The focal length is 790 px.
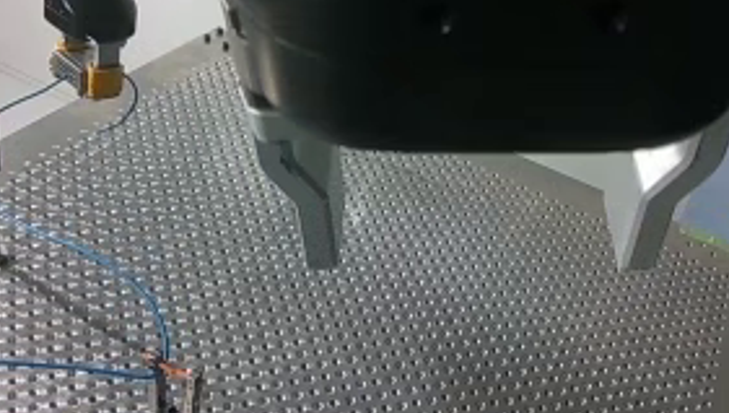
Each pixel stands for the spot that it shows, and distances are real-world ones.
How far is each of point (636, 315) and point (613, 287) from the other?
0.043 metres

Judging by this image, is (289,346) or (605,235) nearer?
(289,346)

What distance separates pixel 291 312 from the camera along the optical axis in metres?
0.744

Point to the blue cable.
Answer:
(105, 261)

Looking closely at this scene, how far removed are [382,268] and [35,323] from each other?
0.323m

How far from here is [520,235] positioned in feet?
2.952

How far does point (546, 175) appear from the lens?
100.8 centimetres

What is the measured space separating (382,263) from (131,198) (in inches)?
10.52

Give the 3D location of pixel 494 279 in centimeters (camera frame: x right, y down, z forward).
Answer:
(13.8, 7.7, 83.0)

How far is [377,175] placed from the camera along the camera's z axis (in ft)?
3.091

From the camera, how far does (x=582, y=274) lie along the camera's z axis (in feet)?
2.832

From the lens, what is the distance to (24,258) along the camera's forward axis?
74.2 cm

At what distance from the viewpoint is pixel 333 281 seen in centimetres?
78.6

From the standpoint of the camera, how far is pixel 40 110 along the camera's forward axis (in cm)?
208.0

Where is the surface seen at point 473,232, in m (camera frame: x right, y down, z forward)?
(0.123, 0.029, 0.887)

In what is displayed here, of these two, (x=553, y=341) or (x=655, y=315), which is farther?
(x=655, y=315)

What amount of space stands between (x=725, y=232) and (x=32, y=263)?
91.2 cm

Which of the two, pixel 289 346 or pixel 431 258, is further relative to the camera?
pixel 431 258
